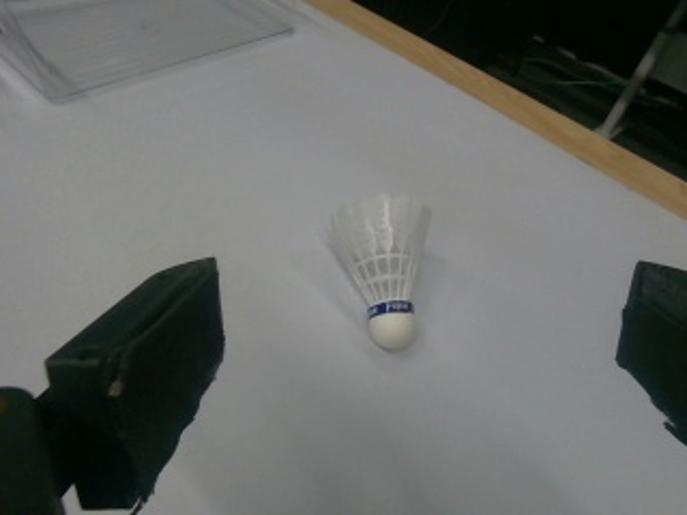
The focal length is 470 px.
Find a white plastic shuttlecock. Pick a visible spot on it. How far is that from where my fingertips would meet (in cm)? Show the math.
Where the fingertips would meet: pixel (409, 284), depth ≈ 11.2 cm
White plastic shuttlecock: pixel (378, 230), depth ≈ 25.6 cm
Ahead = object depth − fingertip depth = 25.6 − 11.2 = 14.4 cm
Right of the fingertips ≈ -0.5 cm
Down from the fingertips ≈ -2.1 cm
Straight-line distance = √(ahead² + right² + down²) = √(14.4² + (-0.5)² + (-2.1)²) = 14.6 cm
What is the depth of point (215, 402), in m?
0.228
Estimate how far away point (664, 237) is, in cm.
36.4
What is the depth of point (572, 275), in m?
0.323
